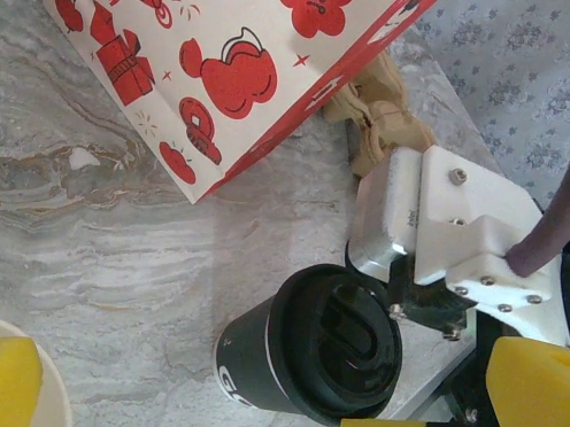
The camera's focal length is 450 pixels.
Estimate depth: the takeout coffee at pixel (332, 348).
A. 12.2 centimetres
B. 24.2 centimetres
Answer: B
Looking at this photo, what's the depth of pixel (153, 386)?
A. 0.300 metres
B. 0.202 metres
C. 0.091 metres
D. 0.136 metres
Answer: A
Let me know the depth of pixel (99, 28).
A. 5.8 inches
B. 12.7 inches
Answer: B
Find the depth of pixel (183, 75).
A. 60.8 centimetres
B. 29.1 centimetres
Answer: B
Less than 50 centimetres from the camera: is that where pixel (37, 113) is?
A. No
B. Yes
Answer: B
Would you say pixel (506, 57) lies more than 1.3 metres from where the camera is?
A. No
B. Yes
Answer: A
